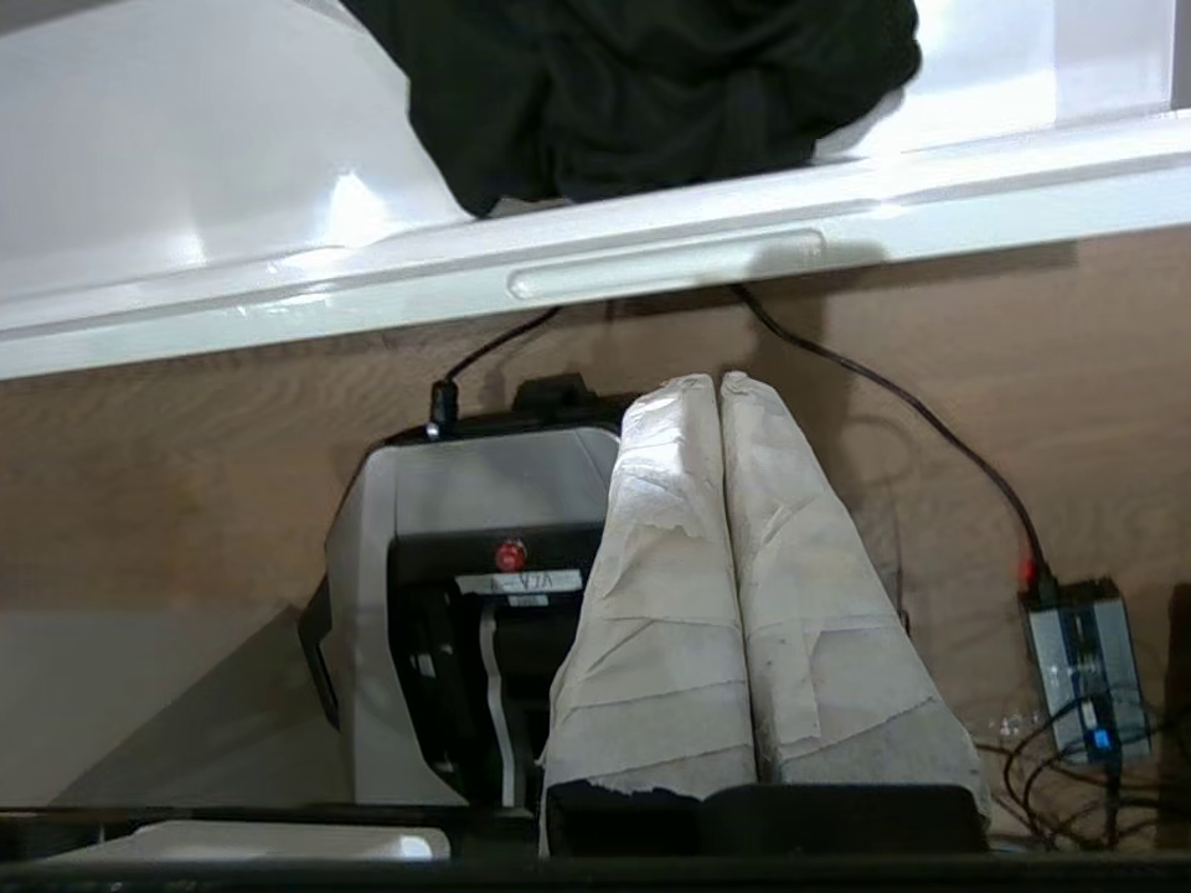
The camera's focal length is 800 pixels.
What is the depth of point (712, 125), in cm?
35.5
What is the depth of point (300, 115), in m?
0.505
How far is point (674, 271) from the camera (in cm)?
30.1
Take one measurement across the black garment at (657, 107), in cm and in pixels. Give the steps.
Actual size ≈ 24.0 cm
Edge pixels: (410, 107), (871, 107)
Apparent size = 871 - 410 = 461 px
